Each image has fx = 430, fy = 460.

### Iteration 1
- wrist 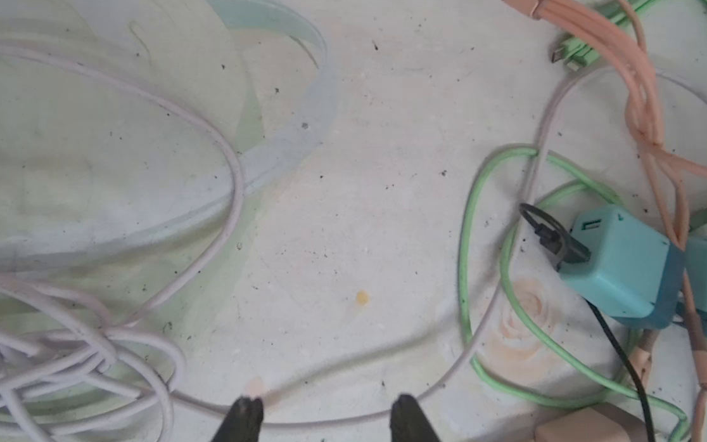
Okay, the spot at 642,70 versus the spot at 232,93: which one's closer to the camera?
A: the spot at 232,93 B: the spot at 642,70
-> A
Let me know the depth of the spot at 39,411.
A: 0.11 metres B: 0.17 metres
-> B
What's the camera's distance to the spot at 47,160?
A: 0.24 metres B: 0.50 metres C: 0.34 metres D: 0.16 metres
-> D

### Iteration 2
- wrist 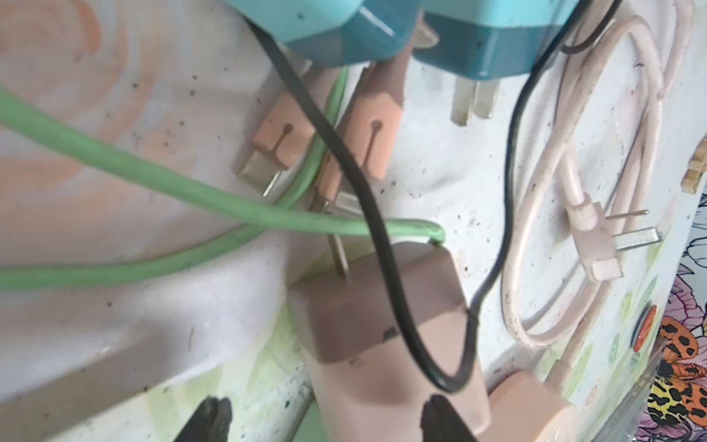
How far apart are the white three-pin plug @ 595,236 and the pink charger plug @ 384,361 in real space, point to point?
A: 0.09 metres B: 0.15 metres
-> B
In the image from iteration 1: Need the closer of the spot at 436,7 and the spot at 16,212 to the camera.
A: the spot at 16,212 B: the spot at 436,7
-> A
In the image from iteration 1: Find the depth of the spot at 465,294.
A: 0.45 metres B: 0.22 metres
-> B
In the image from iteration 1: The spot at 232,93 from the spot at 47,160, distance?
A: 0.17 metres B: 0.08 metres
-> B
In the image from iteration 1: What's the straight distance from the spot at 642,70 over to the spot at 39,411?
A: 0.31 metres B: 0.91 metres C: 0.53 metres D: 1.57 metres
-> A
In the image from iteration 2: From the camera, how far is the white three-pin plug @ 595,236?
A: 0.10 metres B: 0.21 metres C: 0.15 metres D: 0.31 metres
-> B
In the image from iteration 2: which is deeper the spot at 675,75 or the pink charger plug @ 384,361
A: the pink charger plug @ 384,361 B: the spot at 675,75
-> B
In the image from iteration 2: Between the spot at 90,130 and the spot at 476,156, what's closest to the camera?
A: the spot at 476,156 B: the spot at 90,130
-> B
